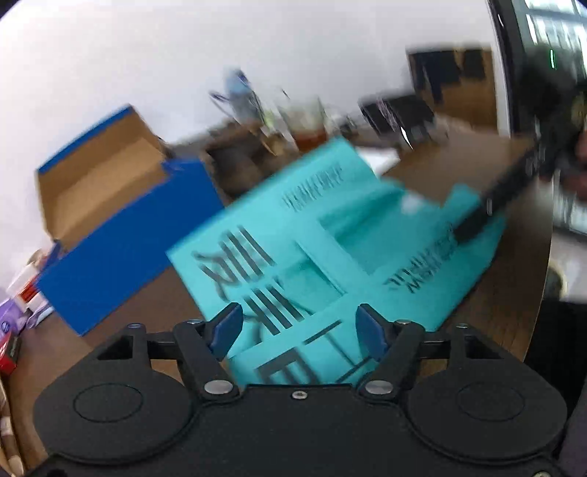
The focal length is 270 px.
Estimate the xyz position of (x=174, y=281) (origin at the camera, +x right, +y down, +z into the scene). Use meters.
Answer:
(-0.140, 0.044, 0.284)

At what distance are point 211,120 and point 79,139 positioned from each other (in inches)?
14.76

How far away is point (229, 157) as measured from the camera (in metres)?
0.389

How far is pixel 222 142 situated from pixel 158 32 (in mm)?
502

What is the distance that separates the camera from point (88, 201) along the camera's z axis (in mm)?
424

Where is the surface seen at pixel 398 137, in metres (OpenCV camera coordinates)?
(0.159, -0.170, 0.398)

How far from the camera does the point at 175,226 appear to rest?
337 mm

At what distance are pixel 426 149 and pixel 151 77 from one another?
66.8 centimetres

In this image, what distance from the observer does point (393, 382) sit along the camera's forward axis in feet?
0.200

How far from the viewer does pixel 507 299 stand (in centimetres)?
13.8

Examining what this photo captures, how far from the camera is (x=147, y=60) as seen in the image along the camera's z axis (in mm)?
512

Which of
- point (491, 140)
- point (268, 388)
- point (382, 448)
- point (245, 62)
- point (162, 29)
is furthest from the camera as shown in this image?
point (245, 62)

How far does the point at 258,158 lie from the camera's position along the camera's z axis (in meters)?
0.420

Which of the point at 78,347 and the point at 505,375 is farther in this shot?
the point at 78,347

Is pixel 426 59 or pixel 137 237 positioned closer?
pixel 137 237

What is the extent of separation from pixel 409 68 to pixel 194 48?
2.721 ft

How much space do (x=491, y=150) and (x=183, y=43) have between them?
758mm

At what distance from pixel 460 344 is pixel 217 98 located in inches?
31.35

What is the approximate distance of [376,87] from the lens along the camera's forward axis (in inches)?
40.54

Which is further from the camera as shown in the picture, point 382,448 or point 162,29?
point 162,29

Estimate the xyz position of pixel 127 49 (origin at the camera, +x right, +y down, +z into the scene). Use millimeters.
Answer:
(-440, -495, 464)

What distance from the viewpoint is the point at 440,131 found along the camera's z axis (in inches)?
14.65

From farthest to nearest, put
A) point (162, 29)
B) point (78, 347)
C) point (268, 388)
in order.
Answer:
point (162, 29)
point (78, 347)
point (268, 388)
